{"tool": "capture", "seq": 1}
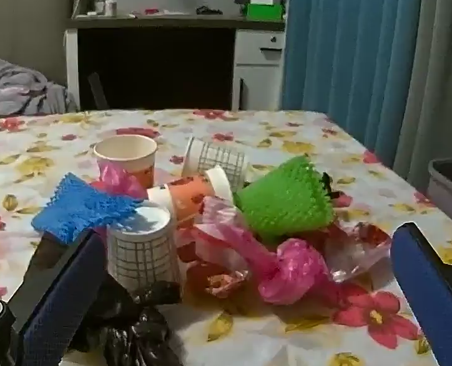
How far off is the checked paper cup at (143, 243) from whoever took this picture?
10.9 inches
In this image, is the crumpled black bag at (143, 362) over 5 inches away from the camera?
Yes
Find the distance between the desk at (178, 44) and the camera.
65.1 inches
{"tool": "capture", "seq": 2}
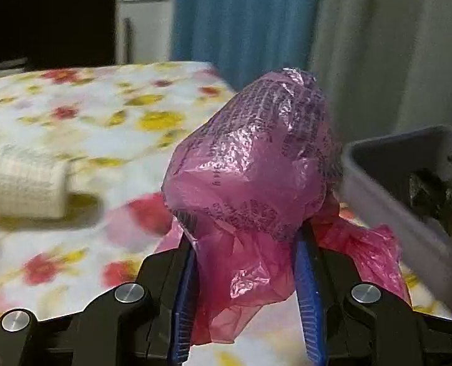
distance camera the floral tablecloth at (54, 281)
10.2 inches
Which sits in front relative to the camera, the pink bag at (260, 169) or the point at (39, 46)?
The pink bag at (260, 169)
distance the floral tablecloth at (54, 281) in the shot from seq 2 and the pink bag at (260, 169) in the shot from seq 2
9.1 inches
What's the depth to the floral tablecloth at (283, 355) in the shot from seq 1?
10.4 inches
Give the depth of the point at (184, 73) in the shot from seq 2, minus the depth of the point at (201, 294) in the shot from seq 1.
11.2 inches
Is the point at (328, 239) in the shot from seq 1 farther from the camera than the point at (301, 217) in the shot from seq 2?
Yes
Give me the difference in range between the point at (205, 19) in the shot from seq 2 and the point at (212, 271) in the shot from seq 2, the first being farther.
37.4 inches
